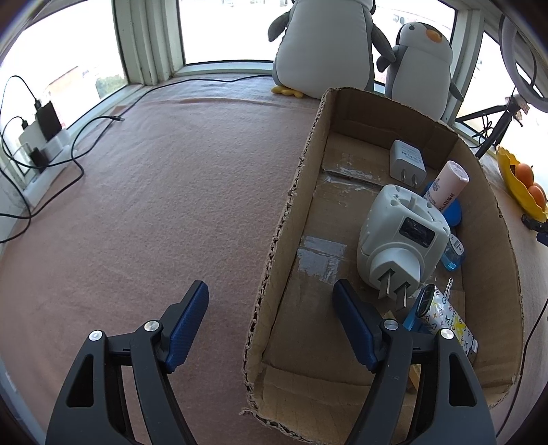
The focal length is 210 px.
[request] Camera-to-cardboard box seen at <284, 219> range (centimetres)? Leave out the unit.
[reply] 8
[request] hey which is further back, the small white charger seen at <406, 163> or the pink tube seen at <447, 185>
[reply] small white charger
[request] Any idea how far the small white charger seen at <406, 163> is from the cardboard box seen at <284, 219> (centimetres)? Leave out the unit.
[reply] 15
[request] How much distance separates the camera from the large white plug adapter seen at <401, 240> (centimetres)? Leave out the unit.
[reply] 9
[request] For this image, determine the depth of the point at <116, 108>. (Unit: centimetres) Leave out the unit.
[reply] 31
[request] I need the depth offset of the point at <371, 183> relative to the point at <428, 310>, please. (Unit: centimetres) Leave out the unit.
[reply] 10
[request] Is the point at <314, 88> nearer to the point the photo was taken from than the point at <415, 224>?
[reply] no
